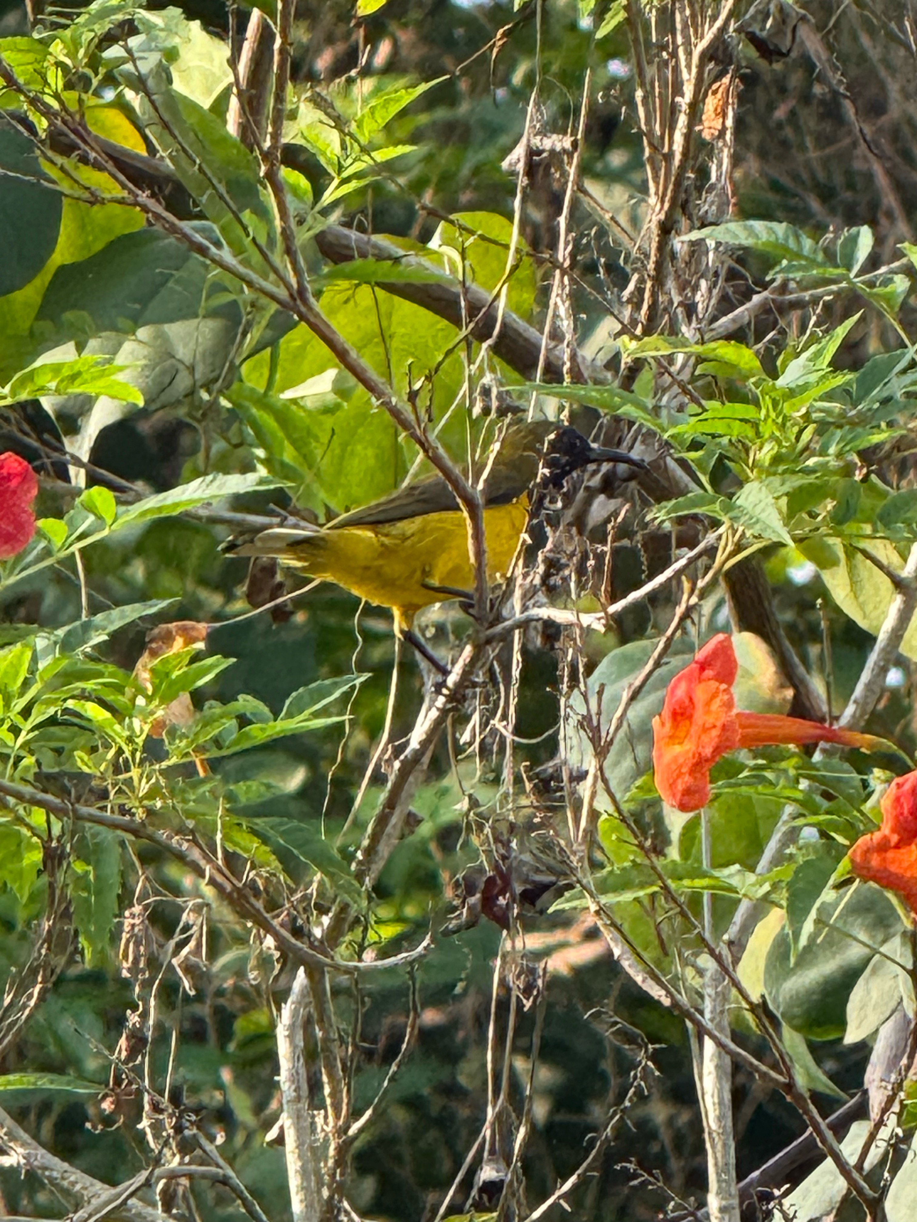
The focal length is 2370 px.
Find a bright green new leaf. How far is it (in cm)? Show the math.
Pixel: (191, 496)
Edge pixels: (116, 518), (274, 479)
Apparent size = sqrt((274 - 116)^2 + (518 - 479)^2) = 163 px
Real size: about 4.2 cm
Distance = focal length * real size / apparent size = 2370 * 4.2 / 163 = 61.1 cm
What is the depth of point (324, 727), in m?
0.91
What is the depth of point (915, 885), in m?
0.58
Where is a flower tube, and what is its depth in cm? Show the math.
Pixel: (719, 727)
Edge pixels: (653, 737), (881, 739)
Apparent size = sqrt((881 - 653)^2 + (739 - 737)^2) = 228 px
Real size: about 5.9 cm
Distance = focal length * real size / apparent size = 2370 * 5.9 / 228 = 61.3 cm
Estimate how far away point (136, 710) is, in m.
0.63
